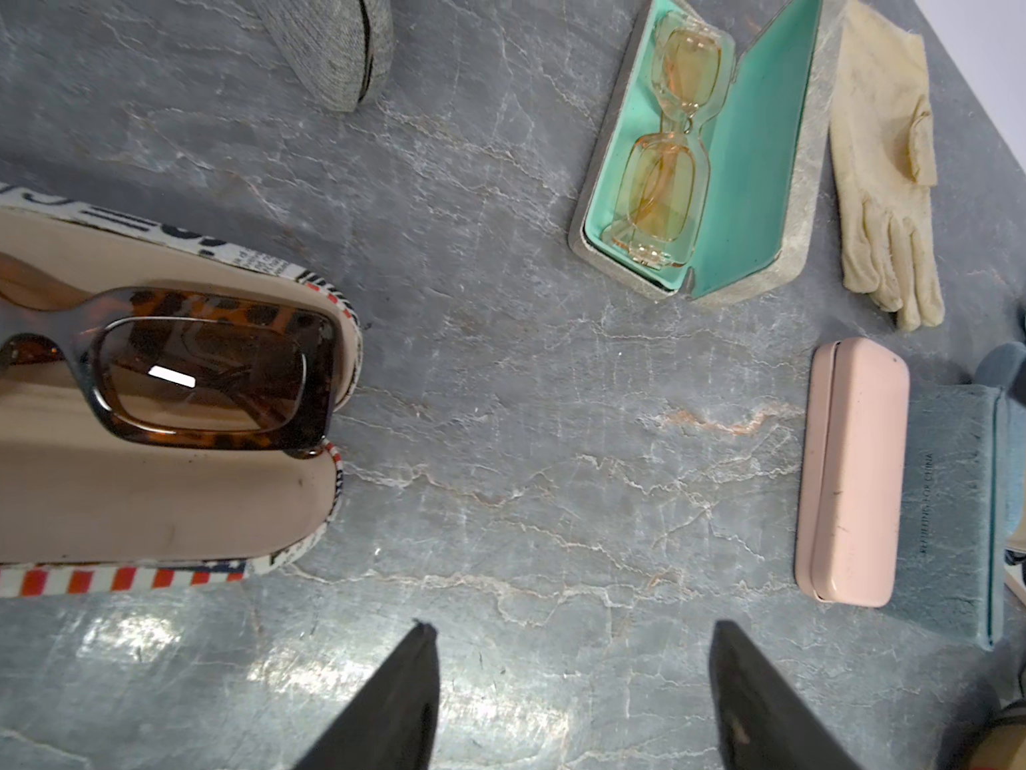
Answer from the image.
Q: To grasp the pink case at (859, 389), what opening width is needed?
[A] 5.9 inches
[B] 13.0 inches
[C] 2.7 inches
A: C
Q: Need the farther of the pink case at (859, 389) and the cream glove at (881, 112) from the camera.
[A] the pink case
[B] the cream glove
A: B
